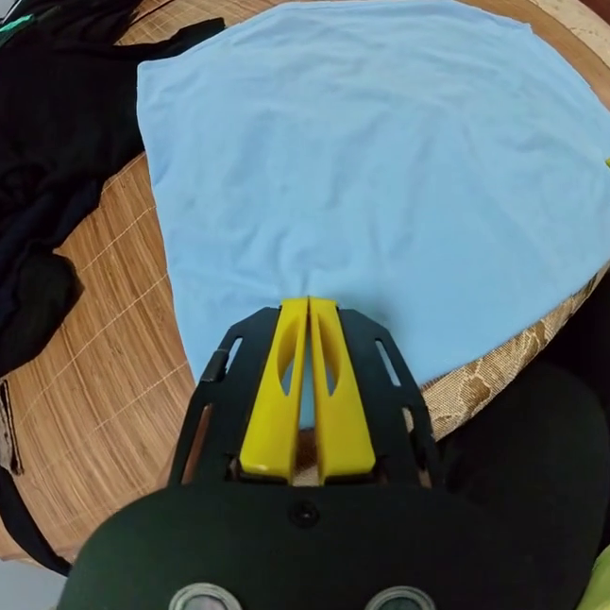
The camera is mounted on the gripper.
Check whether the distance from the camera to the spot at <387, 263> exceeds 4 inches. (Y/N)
Y.
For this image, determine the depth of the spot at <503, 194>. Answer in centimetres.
Approximately 17.4 centimetres.
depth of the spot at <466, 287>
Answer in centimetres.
Approximately 17.0 centimetres.
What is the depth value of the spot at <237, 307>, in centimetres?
Approximately 18.4 centimetres.
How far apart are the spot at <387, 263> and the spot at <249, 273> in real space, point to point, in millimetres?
Approximately 96 millimetres.
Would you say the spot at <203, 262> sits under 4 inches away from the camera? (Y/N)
N.
